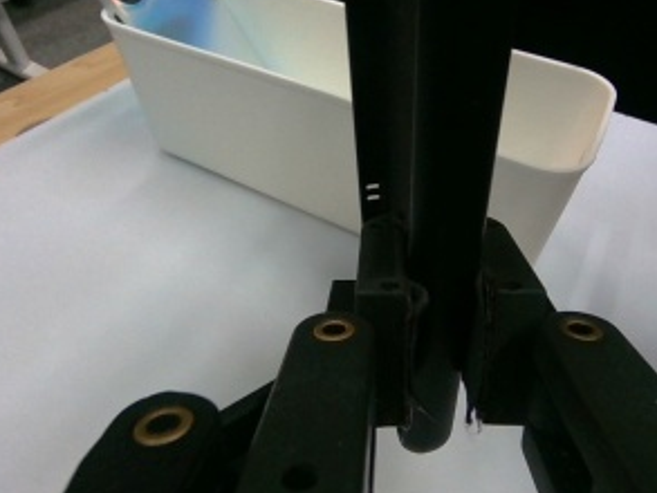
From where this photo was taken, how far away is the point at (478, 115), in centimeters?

About 6.3 cm from the camera.

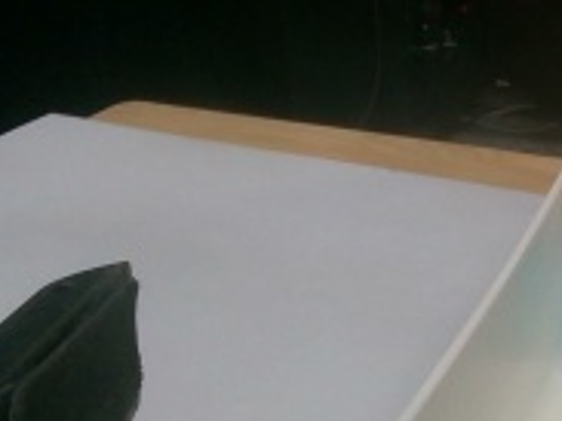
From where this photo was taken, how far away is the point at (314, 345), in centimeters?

About 32.8 cm from the camera.

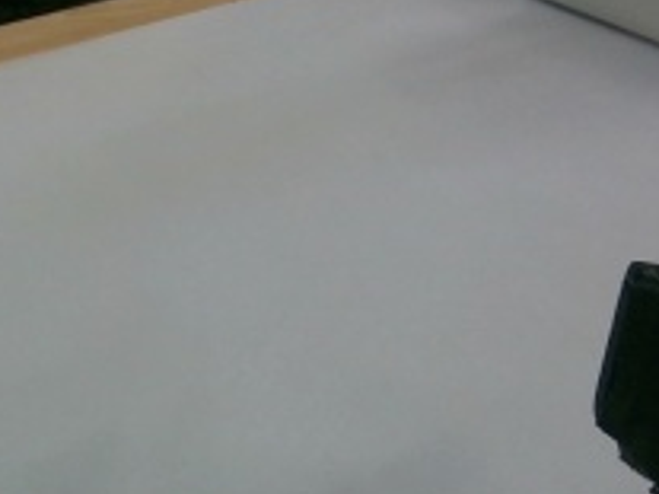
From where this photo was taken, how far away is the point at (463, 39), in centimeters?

About 42.6 cm from the camera.

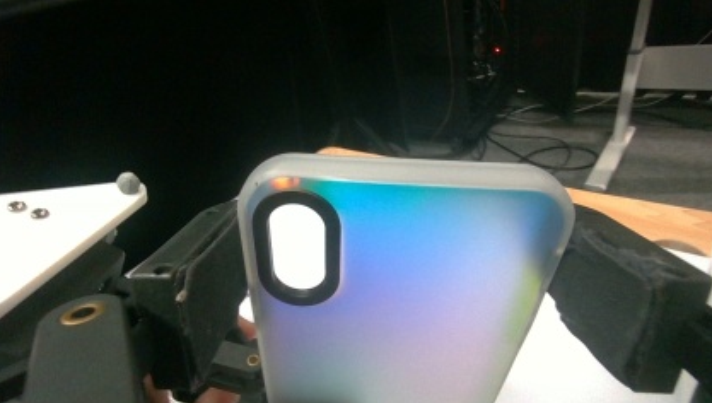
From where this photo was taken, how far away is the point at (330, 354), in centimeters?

About 9.0 cm from the camera.

